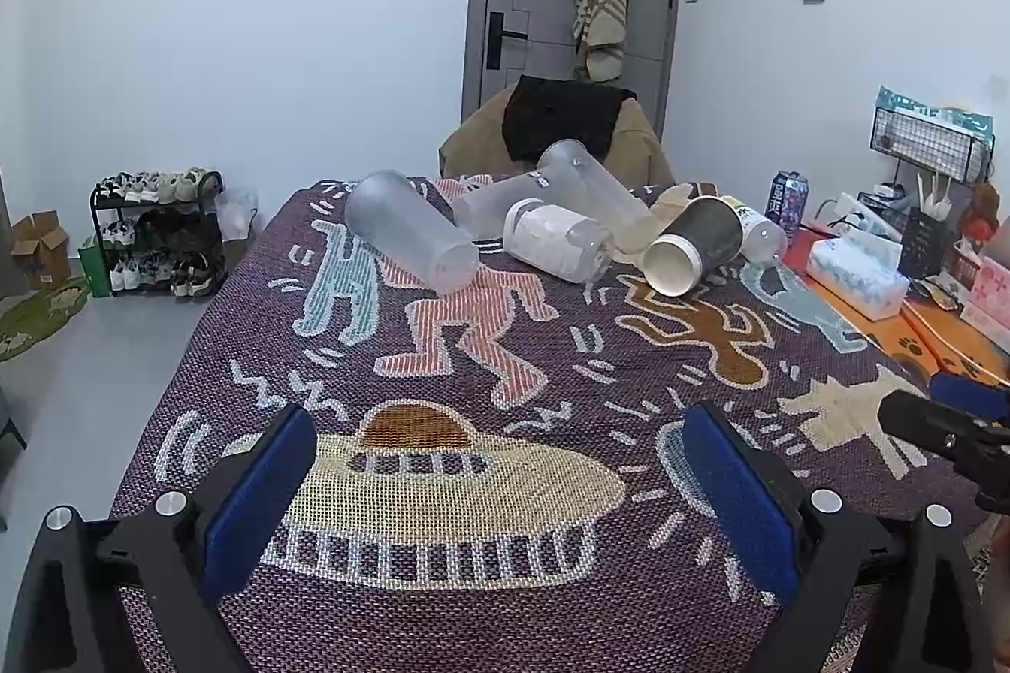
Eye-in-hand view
Grasp planning: width of the frosted cup? [m]
0.070 m
closest to cam between the frosted cup and the patterned cloth?
The patterned cloth
